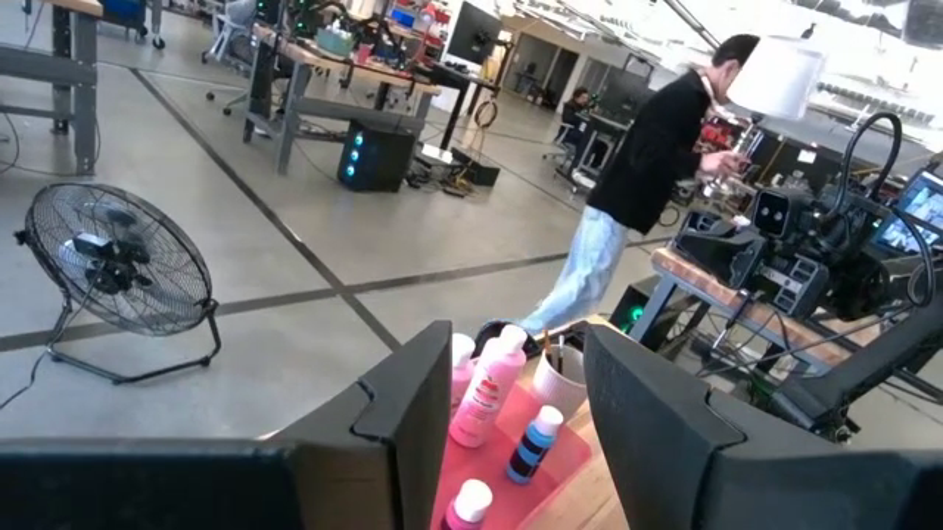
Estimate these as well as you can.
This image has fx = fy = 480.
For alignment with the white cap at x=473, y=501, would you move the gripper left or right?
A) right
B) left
B
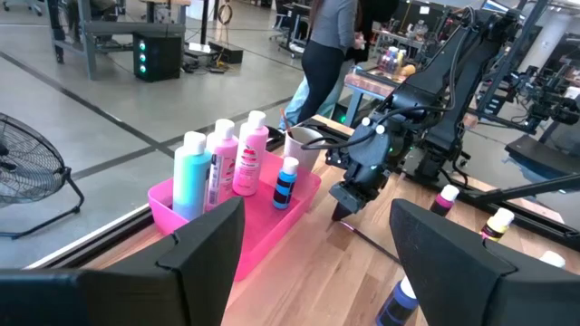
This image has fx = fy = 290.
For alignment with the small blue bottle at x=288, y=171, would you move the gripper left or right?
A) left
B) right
A
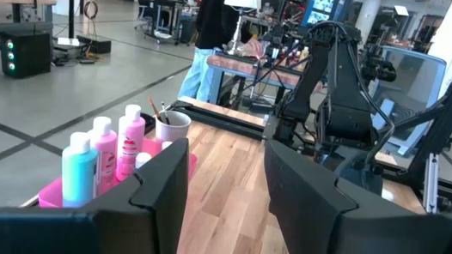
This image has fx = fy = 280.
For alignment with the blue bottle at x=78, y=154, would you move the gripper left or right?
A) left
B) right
A
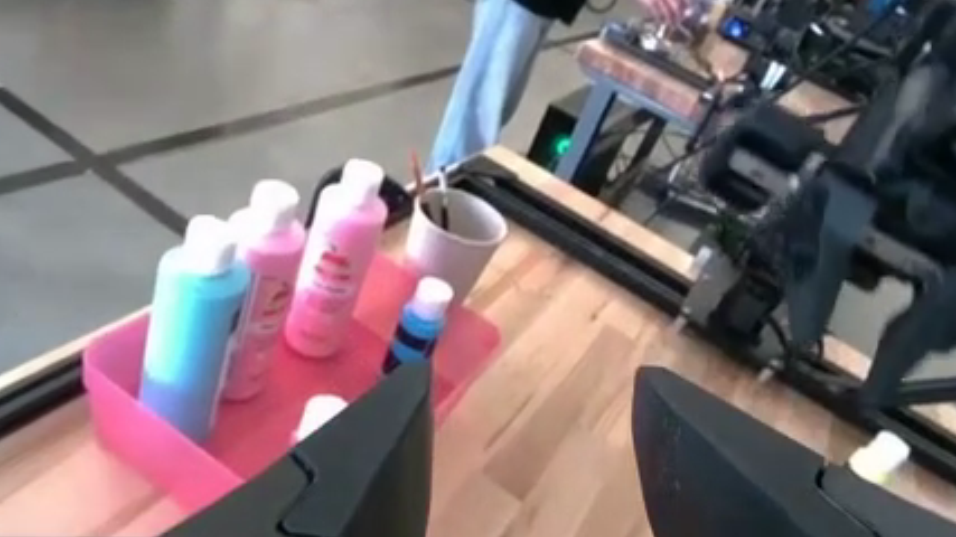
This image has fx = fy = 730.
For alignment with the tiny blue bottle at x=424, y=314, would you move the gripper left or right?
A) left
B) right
A
